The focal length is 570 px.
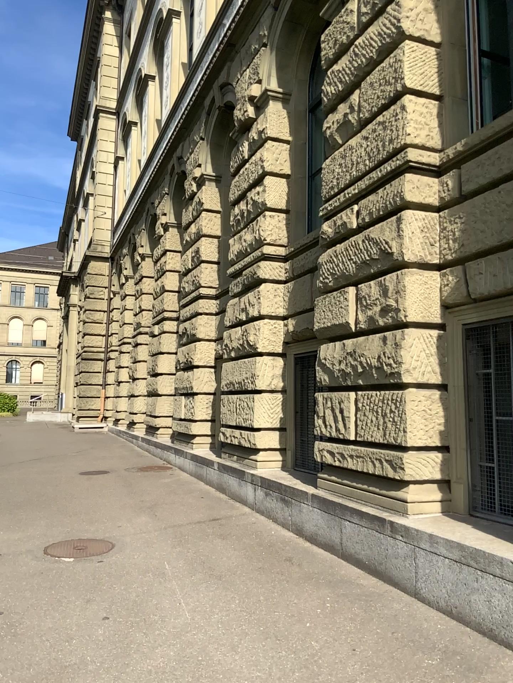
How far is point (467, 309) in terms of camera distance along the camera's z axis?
4.58 meters

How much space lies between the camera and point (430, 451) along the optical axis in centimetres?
467

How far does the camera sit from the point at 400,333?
15.9ft

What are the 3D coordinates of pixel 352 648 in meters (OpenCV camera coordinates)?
(0.59, 1.92, 3.49)

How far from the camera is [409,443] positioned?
473 centimetres

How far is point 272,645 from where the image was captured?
135 inches

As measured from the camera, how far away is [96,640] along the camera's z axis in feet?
11.2

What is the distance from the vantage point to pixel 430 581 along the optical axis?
3.97 metres

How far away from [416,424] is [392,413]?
21cm

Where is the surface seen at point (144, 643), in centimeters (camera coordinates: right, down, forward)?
(-67, 186, 343)

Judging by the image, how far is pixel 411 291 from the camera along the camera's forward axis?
4.87 m

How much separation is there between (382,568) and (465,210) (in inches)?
113

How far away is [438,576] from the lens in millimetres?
3916

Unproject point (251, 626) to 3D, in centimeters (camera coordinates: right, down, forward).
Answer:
(-3, 188, 367)
